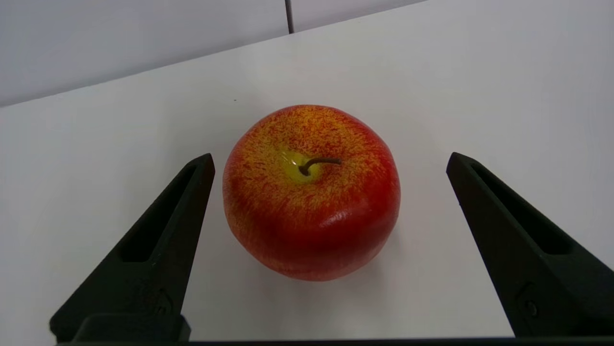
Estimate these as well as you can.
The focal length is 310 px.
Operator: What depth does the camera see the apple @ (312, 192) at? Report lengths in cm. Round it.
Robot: 12 cm
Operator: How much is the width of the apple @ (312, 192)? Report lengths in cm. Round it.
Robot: 8 cm
